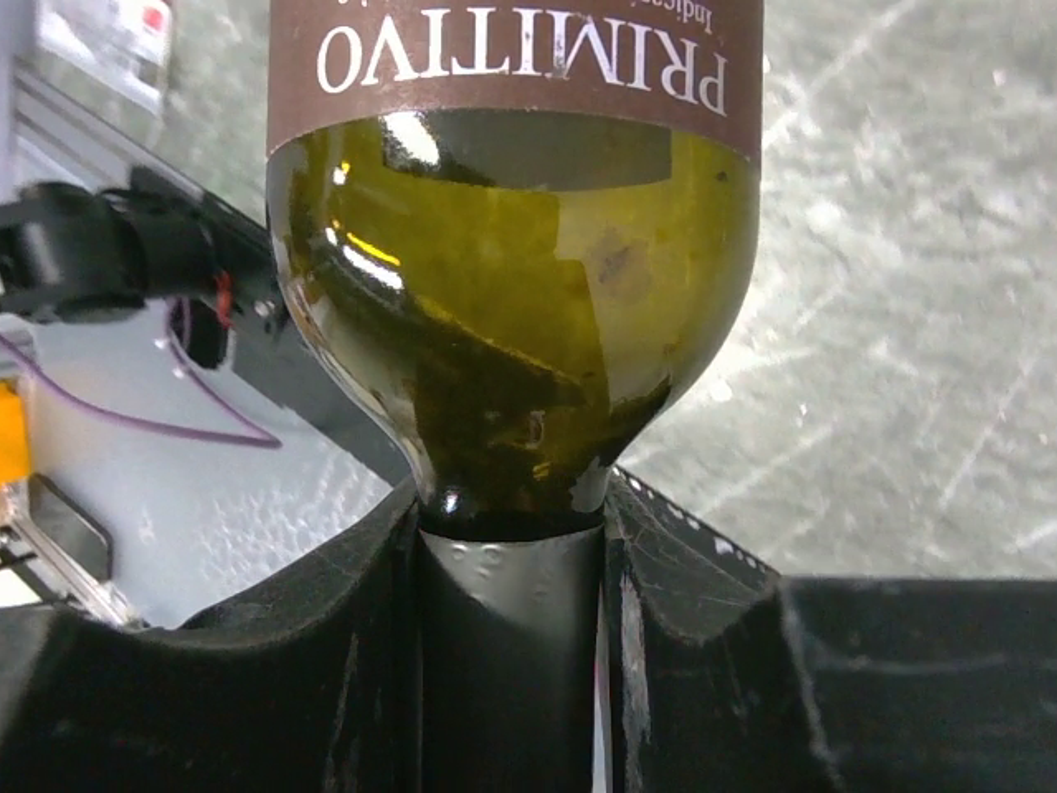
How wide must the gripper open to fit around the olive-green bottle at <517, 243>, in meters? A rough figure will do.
0.06
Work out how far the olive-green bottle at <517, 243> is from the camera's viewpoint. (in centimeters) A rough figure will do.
9
